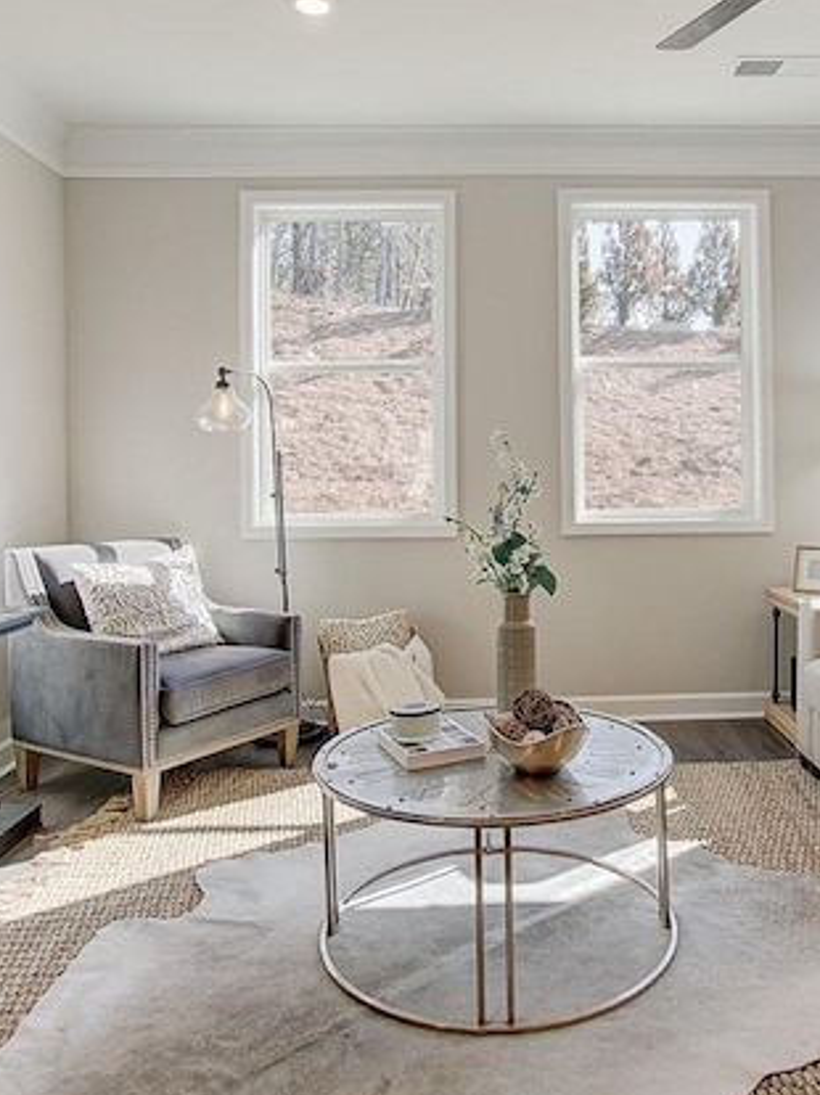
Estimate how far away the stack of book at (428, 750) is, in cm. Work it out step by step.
Endpoints: (377, 743), (485, 732)
Real span ≈ 25.8 cm
Span in the image = √((485 - 377)² + (743 - 732)²) = 109 px
Focal length ≈ 940 px
Distance from the camera = focal length × real span / span in the image = 940 × 25.8 / 109 = 222.5 cm
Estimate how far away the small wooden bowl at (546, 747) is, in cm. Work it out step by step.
Endpoints: (489, 736), (588, 732)
Real span ≈ 22.1 cm
Span in the image = √((588 - 489)² + (736 - 732)²) = 99 px
Distance from the camera = focal length × real span / span in the image = 940 × 22.1 / 99 = 209.8 cm
